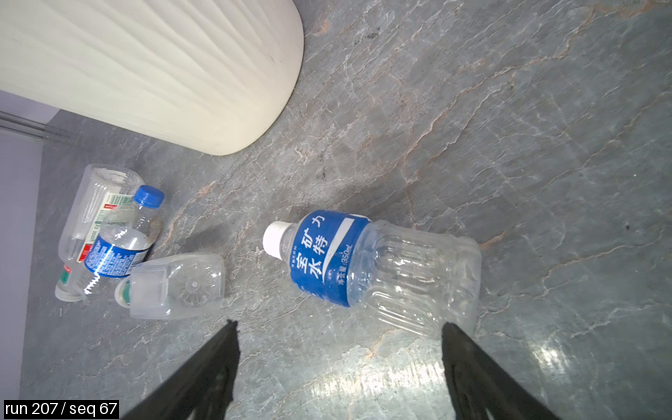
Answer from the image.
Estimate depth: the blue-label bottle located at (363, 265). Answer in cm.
~15.8 cm
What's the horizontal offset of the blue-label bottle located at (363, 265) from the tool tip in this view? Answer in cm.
right by 1.8 cm
